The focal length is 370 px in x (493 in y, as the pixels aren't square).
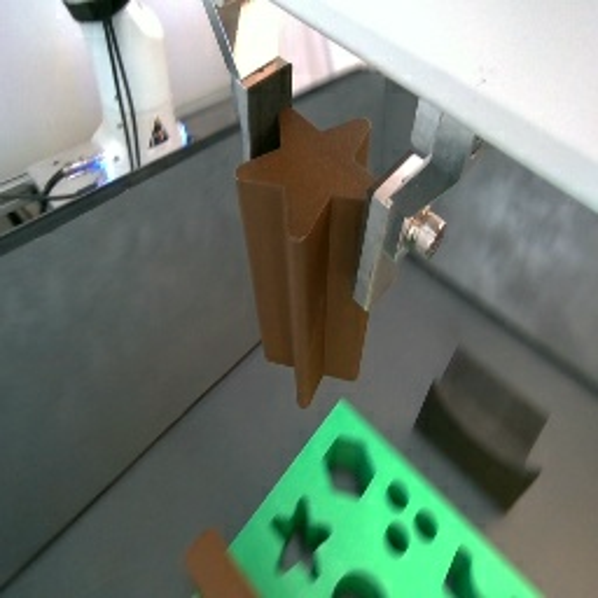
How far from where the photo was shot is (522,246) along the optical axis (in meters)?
0.564

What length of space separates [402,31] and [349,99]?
607 mm

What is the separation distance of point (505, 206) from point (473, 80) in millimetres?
599

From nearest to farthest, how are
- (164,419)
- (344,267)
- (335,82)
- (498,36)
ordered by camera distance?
(498,36) → (344,267) → (164,419) → (335,82)

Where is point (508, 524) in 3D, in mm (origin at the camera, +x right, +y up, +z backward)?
(240, -186, -403)

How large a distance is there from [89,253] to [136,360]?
10.1 cm

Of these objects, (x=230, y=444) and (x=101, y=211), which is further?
(x=230, y=444)

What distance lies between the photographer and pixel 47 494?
0.360m

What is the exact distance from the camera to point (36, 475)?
354 millimetres

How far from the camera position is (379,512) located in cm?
35.2

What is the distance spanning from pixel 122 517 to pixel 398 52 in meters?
0.420

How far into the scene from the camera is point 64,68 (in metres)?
0.815

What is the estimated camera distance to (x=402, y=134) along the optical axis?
669 millimetres

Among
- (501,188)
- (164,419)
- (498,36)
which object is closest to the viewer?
(498,36)

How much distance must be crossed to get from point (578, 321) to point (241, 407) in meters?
0.486

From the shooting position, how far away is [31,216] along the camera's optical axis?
658mm

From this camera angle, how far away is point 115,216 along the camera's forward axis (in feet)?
1.342

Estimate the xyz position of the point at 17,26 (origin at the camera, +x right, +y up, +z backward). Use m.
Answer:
(-0.560, 0.421, -0.742)

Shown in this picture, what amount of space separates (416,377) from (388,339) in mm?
58

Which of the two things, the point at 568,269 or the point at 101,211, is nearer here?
the point at 101,211

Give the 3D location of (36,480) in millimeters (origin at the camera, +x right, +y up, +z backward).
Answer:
(-250, -131, -354)

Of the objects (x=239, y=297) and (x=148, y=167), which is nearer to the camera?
(x=148, y=167)

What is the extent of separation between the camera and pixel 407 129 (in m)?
0.666
